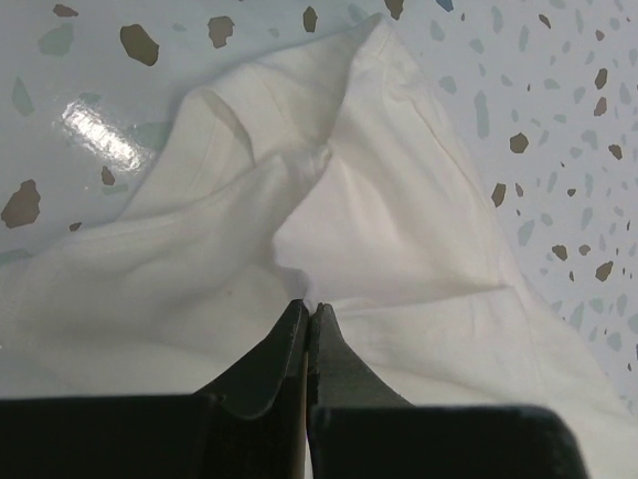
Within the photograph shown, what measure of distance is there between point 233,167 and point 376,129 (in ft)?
0.248

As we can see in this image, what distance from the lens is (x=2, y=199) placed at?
0.585 feet

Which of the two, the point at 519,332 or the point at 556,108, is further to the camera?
the point at 556,108

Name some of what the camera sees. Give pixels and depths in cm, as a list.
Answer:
- off-white t-shirt [361,193]: 23.0 cm

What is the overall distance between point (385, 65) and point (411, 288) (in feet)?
0.399

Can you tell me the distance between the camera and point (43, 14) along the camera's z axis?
0.599ft

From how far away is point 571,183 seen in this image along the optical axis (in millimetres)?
323

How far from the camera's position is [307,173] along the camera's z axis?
0.730 feet

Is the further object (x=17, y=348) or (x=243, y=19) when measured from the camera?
(x=243, y=19)

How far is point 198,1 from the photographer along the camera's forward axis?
8.17 inches

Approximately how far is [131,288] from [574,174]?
318 mm

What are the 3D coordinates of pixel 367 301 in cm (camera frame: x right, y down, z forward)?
(2.6, 3.4, 23.2)

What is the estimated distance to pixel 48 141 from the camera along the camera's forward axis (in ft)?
0.604

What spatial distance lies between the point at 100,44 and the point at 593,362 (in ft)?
1.310

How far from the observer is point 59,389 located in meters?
0.192

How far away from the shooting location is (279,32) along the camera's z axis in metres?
0.225

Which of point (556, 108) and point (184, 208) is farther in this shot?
point (556, 108)

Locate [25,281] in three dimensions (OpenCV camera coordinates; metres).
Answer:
(-0.121, 0.018, 0.181)
